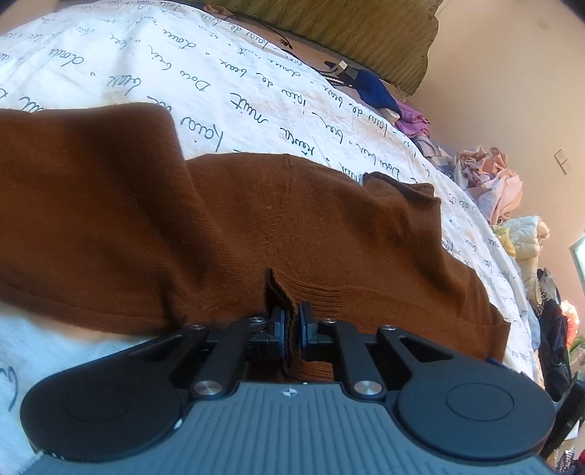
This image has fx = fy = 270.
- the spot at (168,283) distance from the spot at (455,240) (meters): 0.43
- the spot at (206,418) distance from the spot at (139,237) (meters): 0.09
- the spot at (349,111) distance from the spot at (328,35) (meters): 0.86
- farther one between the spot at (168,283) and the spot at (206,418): spot at (168,283)
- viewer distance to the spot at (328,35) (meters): 0.87
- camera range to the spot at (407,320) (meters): 0.22
